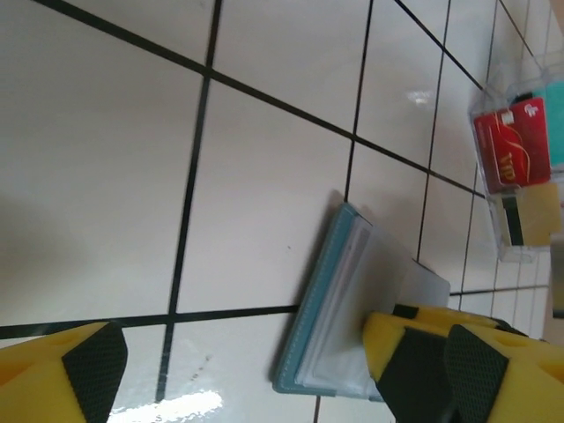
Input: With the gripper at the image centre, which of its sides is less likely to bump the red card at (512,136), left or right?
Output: Left
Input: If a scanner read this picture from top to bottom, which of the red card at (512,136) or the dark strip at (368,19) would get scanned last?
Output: The red card
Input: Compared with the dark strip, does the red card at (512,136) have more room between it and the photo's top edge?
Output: Yes
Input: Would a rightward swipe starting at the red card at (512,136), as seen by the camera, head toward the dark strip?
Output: No
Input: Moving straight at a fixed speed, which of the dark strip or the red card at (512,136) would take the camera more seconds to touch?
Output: The red card
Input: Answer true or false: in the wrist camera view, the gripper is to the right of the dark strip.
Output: False
